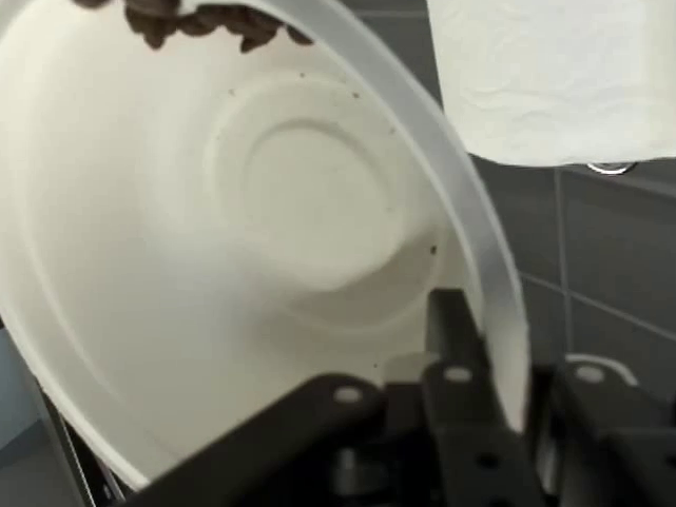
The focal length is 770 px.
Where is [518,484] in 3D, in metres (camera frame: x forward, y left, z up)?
(0.093, -0.022, -0.028)

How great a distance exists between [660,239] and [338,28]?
411mm

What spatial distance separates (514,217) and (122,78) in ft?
1.52

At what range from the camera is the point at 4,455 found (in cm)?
234.5

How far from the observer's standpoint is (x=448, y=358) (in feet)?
0.44

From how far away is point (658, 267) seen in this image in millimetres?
504

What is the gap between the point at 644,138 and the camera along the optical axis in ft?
0.86

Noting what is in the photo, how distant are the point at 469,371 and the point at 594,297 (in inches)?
18.66

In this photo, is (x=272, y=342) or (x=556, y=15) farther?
(x=556, y=15)

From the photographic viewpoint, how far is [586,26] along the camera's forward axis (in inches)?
10.02

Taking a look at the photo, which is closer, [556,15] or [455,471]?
[455,471]

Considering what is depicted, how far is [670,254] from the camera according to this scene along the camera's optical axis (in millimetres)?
491

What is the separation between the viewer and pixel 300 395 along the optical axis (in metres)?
0.12

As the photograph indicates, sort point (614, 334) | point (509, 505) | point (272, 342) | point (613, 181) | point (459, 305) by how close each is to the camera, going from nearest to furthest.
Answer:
point (509, 505), point (459, 305), point (272, 342), point (613, 181), point (614, 334)

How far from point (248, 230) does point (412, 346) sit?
0.06 meters

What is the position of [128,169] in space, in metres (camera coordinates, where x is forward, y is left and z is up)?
(0.218, 0.059, 0.024)

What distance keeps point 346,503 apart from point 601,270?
0.47 metres

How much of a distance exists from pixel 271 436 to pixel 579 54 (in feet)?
0.65

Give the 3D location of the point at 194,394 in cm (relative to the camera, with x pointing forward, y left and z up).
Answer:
(22.8, 4.2, -4.2)

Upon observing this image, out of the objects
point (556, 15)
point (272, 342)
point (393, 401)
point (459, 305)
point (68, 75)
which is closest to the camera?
point (393, 401)

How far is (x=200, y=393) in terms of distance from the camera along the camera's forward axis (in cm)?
22.9

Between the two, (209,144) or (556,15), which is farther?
(556,15)

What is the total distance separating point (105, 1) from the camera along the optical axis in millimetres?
175
